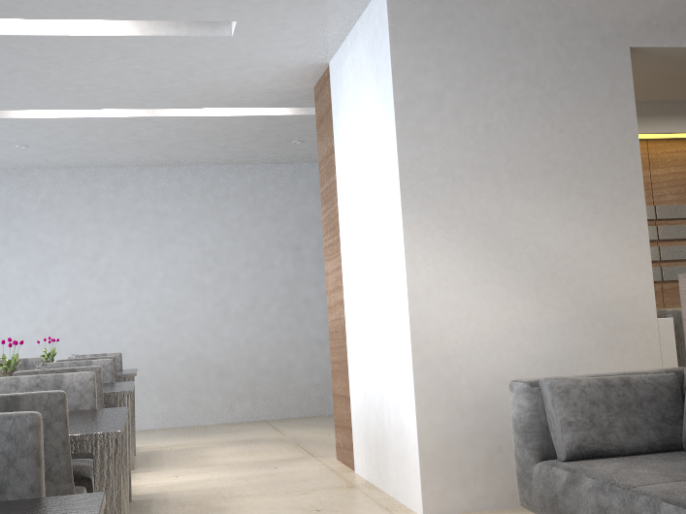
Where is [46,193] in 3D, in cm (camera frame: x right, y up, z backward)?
(-280, 60, -799)

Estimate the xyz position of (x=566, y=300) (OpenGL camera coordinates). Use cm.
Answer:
(106, -20, -414)

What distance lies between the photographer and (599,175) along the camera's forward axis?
424 cm

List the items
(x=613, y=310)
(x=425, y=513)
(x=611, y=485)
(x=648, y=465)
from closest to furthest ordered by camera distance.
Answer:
(x=611, y=485), (x=648, y=465), (x=425, y=513), (x=613, y=310)

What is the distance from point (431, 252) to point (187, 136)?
3.63m

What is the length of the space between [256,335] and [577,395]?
539 centimetres

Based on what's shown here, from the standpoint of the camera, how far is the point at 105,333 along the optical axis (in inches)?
315

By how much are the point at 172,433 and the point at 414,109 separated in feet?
15.2

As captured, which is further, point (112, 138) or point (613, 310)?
point (112, 138)

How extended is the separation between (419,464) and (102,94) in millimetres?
3318

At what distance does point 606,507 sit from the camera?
8.97 ft

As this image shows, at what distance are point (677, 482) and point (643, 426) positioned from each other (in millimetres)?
557

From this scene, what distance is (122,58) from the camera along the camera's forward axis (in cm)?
496

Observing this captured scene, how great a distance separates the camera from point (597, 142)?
13.9 feet

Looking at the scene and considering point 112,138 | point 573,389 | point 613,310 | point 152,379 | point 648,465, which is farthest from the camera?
point 152,379

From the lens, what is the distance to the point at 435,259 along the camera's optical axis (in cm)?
401

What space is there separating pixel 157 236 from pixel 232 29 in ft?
12.6

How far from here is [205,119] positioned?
258 inches

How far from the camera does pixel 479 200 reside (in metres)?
4.09

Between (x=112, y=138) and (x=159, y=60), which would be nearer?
(x=159, y=60)

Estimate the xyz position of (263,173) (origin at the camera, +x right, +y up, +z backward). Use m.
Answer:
(-0.79, 0.83, -8.48)

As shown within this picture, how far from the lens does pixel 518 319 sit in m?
4.08

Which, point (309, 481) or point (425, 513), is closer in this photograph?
point (425, 513)
